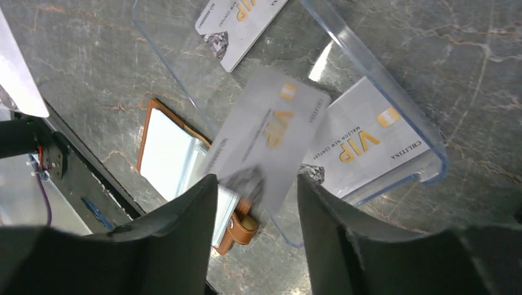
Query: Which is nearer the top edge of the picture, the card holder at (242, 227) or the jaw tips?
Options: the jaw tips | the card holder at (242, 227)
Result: the jaw tips
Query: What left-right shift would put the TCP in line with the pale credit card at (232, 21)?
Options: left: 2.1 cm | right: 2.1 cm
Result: left: 2.1 cm
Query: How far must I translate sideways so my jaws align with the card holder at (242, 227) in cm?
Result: Left: 1.5 cm
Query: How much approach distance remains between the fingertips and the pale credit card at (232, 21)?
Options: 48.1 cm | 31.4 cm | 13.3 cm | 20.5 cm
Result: 13.3 cm
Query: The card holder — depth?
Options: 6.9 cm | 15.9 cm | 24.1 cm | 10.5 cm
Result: 24.1 cm
